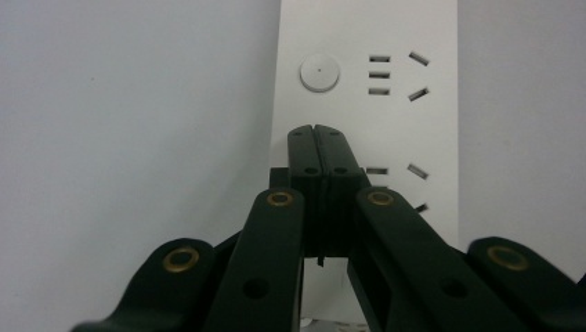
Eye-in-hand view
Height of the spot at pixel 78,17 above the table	0 inches
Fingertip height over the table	1 inch
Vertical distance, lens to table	5 inches
